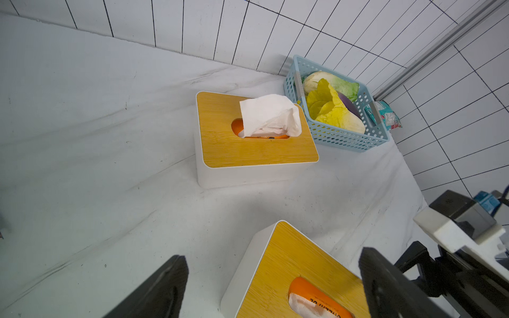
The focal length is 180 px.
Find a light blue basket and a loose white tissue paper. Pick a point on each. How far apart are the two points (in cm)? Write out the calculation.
Light blue basket: pixel (344, 137), depth ~ 46.7 cm
Loose white tissue paper: pixel (268, 113), depth ~ 26.8 cm
Offset across the image ~ 20.3 cm
Depth offset = 46.7 - 26.8 = 19.9 cm
Total distance = sqrt(offset across the image**2 + depth offset**2) = sqrt(20.3**2 + 19.9**2) = 28.4 cm
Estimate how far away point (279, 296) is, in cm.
21.2
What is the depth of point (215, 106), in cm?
28.7
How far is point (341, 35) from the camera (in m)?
0.523
